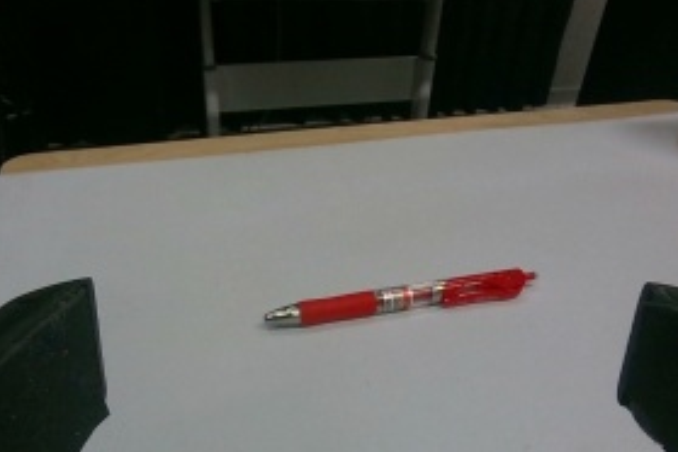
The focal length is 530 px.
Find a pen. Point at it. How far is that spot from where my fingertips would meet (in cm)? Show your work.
Where the fingertips would meet: pixel (356, 315), depth ≈ 11.4 cm
Pen: pixel (492, 285), depth ≈ 27.5 cm
Ahead = object depth - fingertip depth = 27.5 - 11.4 = 16.1 cm
Right of the fingertips ≈ 8.5 cm
Down from the fingertips ≈ -0.5 cm
Distance = sqrt(ahead^2 + right^2 + down^2) = sqrt(16.1^2 + 8.5^2 + (-0.5)^2) = 18.2 cm
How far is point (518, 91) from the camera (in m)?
2.52
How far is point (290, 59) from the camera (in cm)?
179.8
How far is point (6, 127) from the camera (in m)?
1.28
